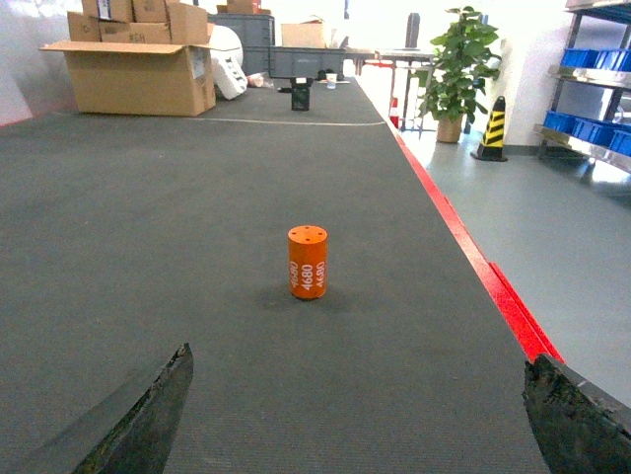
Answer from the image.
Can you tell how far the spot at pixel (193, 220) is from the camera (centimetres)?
68.1 centimetres
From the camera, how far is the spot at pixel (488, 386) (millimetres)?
368 millimetres
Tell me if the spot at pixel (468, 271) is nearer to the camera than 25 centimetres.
nope
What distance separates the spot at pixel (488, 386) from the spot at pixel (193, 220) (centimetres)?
52.0 centimetres
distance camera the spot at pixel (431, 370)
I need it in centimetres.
38.3 centimetres
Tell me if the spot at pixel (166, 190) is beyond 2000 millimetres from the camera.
nope
